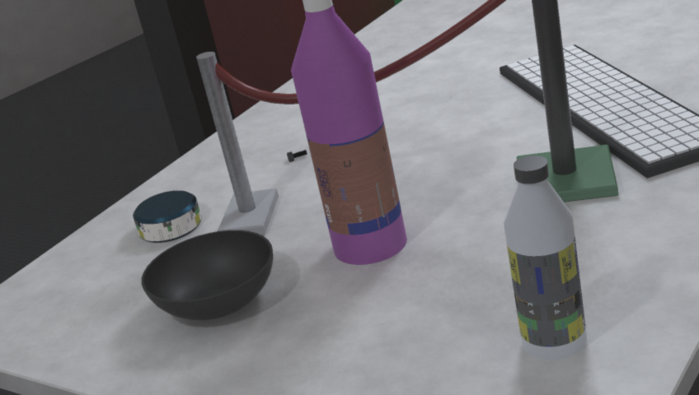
The distance between the lens and the keyboard at [619, 112] is one hundred forty-two centimetres.
Measured point to point, the spot at pixel [307, 218] and the bowl at [209, 274] are sixteen centimetres apart.
The bowl at [209, 274] sits one hundred twenty-seven centimetres from the camera.
The can at [167, 216] appears at a camera distance of one hundred thirty-seven centimetres.
The distance between the lens and the bottle at [544, 265] is ninety-seven centimetres.
Measured point to point, the keyboard at [619, 112] and the can at [167, 216] are sixty centimetres apart.
In camera coordinates, the spot at pixel [635, 211] has a depth of one hundred twenty-three centimetres.
